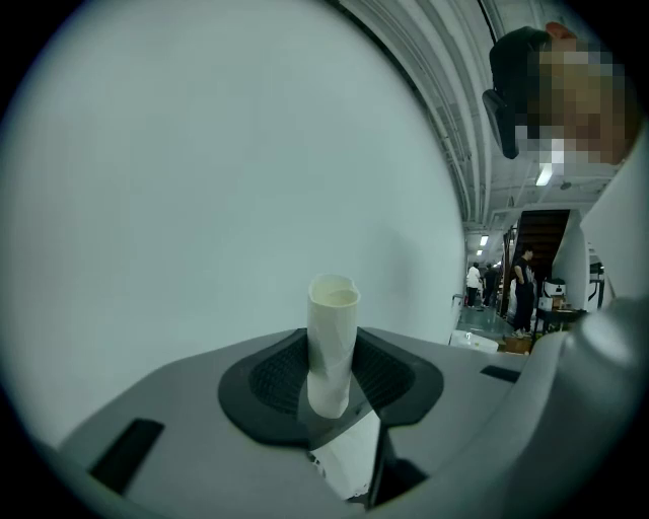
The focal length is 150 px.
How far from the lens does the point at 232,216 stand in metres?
0.118

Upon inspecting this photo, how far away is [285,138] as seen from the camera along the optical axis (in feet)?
0.475

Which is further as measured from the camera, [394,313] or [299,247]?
[394,313]

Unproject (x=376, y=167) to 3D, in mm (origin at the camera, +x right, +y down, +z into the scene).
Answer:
(100, -177, 266)

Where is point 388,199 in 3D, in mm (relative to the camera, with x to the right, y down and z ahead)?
(133, -124, 295)

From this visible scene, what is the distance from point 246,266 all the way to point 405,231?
0.353 metres

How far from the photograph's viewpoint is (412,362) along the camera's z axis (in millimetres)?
51

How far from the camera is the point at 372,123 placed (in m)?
0.265

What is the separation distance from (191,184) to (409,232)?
16.81 inches

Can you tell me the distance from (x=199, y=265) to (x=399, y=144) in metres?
0.514

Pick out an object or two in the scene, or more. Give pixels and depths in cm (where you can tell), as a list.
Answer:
- empty whitish cardboard tube (332,340): 8.0 cm
- hall (490,322)

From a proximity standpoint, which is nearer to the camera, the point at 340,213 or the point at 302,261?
the point at 302,261

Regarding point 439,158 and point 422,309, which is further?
point 439,158

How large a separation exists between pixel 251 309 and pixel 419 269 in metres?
0.462

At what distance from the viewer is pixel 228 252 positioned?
0.118m

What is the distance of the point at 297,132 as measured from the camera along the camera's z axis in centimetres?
15.4

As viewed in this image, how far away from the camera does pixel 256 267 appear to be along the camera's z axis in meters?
0.134

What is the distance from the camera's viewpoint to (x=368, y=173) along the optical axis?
0.247 m
